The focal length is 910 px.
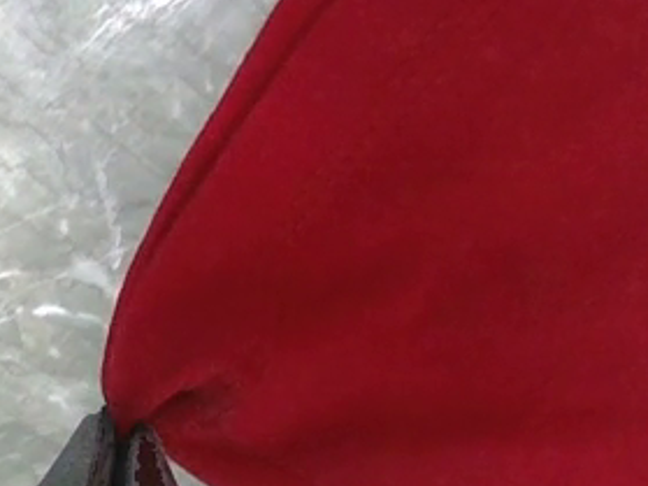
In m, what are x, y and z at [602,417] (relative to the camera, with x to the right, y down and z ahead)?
(0.058, 0.037, 0.202)

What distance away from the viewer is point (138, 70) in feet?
0.595

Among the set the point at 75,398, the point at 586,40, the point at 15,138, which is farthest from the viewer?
the point at 75,398

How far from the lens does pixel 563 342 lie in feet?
0.637

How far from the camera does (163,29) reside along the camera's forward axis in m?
0.177

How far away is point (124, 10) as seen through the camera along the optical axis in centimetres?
17.6

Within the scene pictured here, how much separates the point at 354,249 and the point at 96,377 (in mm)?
79

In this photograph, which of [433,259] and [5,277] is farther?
[5,277]

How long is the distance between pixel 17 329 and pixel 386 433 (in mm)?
91

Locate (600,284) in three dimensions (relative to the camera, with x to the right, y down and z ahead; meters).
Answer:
(0.053, 0.009, 0.188)

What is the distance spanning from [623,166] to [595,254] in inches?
0.71

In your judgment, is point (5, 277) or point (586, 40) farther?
point (5, 277)

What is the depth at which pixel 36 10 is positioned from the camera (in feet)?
0.576

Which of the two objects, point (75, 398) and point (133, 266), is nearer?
point (133, 266)

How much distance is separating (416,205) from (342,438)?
0.056 m

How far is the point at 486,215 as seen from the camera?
181mm

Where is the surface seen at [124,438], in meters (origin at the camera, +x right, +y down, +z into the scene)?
(-0.029, 0.028, 0.129)

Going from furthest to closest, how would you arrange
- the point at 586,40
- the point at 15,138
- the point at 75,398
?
the point at 75,398 > the point at 15,138 > the point at 586,40

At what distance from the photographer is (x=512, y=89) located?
171 millimetres

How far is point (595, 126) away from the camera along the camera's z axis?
17.4 cm

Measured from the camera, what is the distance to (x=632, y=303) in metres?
0.190

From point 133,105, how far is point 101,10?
0.065 feet
